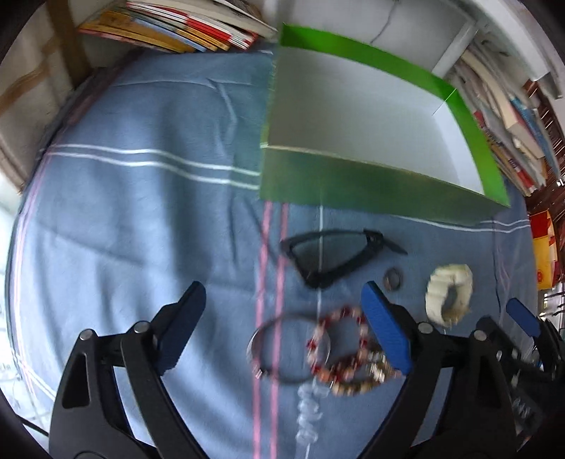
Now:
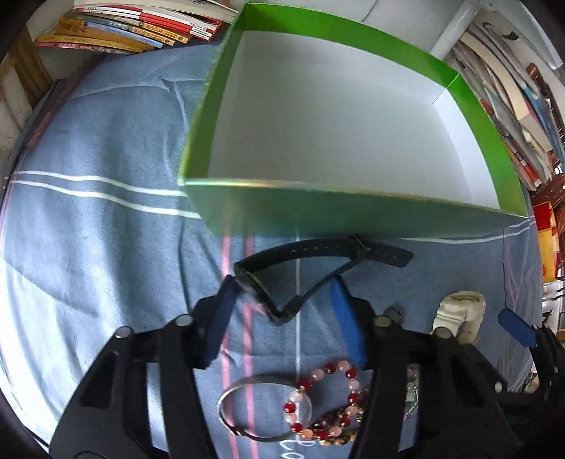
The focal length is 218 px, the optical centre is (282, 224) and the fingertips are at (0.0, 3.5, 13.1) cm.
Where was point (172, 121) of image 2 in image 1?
[221, 113]
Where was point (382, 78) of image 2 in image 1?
[390, 92]
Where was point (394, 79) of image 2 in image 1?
[401, 94]
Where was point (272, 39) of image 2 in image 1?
[302, 55]
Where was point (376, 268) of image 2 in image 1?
[380, 239]
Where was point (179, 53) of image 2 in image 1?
[220, 58]
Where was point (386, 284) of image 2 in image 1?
[388, 252]
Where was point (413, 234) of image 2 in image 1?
[411, 214]
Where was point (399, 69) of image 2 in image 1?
[405, 85]
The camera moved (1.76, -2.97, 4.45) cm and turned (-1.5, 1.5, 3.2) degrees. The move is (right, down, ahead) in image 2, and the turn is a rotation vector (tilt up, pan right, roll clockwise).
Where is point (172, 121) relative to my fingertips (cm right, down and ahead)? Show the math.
Same point in image 1: (221, 113)
Lens distortion: too large to triangulate
Depth ~ 15.2 cm
Right of the camera ~ -9.3 cm
Down from the camera ~ -8.7 cm
Offset = (right, down, depth) - fingertips = (-9.3, -8.7, 15.2) - (0.0, 3.5, 13.1) = (-9.3, -12.2, 2.1) cm
Between the fingers? no
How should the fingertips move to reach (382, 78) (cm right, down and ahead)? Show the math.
Same point in image 1: (390, 92)
Lens distortion: too large to triangulate
Depth ~ 19.7 cm
Right of the camera ~ 12.0 cm
Down from the camera ~ -17.5 cm
Offset = (right, down, depth) - fingertips = (12.0, -17.5, 19.7) - (0.0, 3.5, 13.1) = (12.0, -21.0, 6.6) cm
Between the fingers? no
